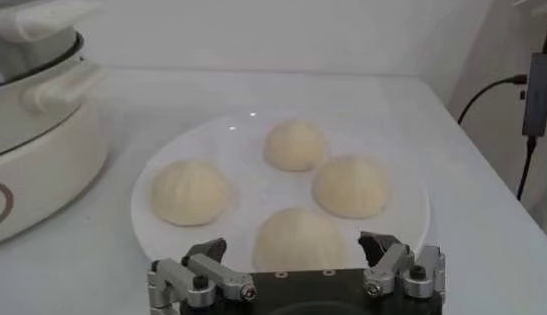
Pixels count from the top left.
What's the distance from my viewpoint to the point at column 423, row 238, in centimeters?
30.1 cm
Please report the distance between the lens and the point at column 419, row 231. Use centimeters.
30.9 cm
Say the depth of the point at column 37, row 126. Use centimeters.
31.6 cm
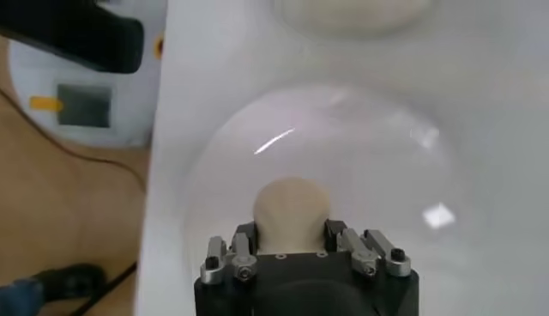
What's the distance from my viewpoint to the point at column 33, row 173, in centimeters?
104.4 cm
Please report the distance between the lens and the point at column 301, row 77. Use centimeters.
33.5 cm
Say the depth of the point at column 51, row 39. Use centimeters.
66.0 cm
